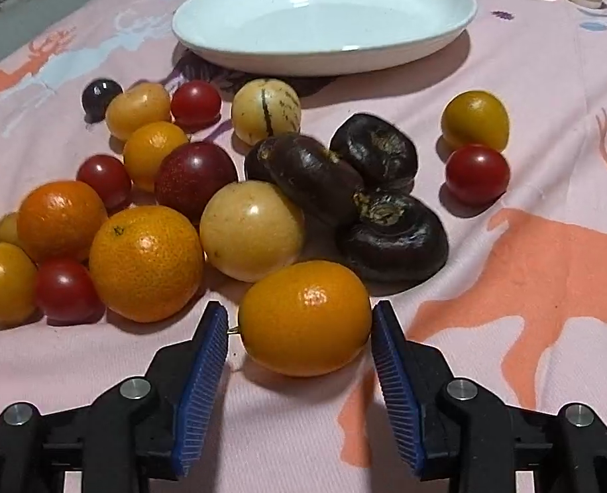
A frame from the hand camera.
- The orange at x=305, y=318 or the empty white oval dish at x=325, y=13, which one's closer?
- The orange
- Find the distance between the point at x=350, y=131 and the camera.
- Around 18.3 cm
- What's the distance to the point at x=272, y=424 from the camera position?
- Around 12.6 cm
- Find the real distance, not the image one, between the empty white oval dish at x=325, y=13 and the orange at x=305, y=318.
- Around 31.5 cm
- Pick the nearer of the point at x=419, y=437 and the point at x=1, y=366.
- The point at x=419, y=437
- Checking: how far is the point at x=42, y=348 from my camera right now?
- Around 14.4 cm
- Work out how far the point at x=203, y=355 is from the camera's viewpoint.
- Around 9.3 cm
